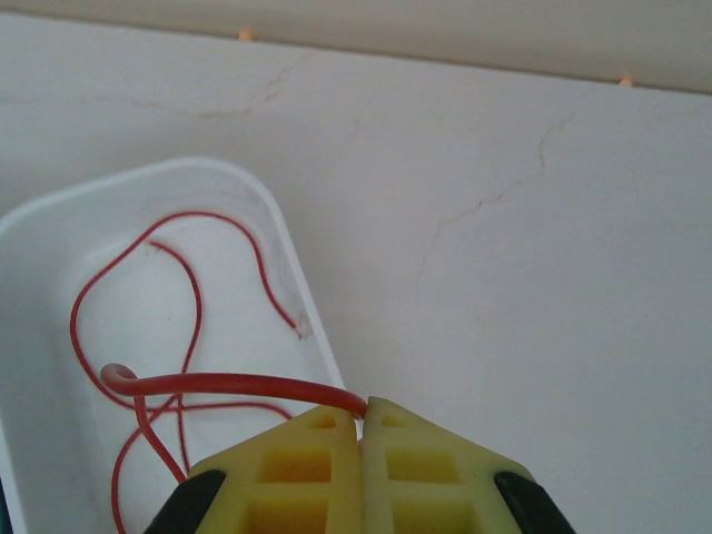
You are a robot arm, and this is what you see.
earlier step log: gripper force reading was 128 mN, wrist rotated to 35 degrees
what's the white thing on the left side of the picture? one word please tray
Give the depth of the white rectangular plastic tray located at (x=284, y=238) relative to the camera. About 24.0 centimetres from the camera.
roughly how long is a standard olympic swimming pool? an olympic swimming pool is 50 metres long.
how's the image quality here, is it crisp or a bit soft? it's a bit soft and grainy, with fairly flat, muted light.
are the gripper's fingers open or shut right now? shut, tips together
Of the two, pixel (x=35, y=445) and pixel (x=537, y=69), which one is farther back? Pixel (x=537, y=69), by depth.
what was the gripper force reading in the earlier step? the gripper force reading was 128 mN.
